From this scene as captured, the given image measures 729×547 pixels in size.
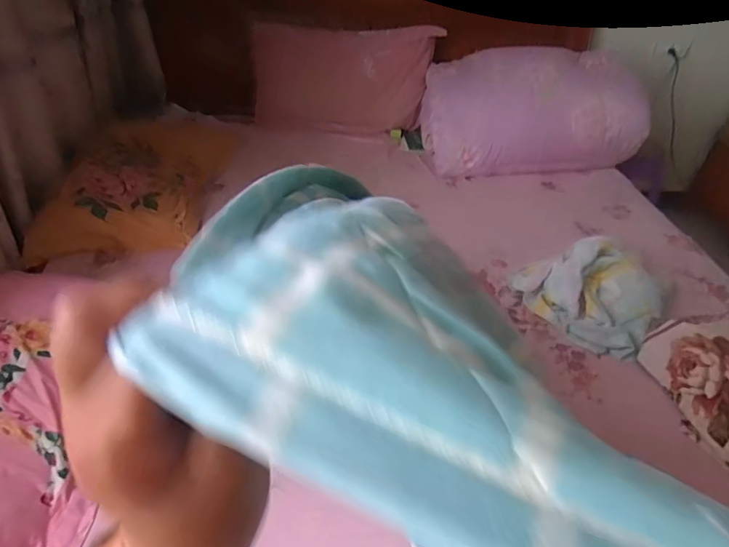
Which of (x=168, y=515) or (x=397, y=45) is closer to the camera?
(x=168, y=515)

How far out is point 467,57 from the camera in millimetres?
1725

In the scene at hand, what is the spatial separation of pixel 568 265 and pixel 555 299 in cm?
8.5

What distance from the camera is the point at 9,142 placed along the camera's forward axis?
3.469ft

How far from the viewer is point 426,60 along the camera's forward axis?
1696 millimetres

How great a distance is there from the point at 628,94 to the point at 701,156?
46.69 inches

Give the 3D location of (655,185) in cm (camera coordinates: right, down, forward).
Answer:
(114.4, -34.8, 186.2)

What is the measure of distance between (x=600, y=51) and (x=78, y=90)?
5.669 feet

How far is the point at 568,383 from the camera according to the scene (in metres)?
0.948

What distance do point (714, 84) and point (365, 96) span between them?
63.81 inches

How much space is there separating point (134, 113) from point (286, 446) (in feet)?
5.591

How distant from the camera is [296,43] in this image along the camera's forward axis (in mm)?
1694

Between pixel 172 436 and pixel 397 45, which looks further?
pixel 397 45

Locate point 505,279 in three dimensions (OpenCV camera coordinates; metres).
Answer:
(0.346, 0.015, 1.162)

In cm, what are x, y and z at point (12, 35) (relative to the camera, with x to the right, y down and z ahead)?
(-78.4, -53.1, 105.6)

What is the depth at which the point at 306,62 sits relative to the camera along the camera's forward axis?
1.725 metres

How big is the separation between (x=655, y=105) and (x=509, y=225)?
1108 millimetres

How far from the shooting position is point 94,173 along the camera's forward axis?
1.201m

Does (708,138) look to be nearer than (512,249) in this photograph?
No

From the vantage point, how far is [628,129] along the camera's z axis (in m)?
1.468

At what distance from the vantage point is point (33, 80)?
1.148 m

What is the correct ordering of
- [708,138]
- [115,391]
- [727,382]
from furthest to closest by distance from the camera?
1. [708,138]
2. [727,382]
3. [115,391]

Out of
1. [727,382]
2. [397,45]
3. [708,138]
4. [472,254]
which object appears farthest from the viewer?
[708,138]
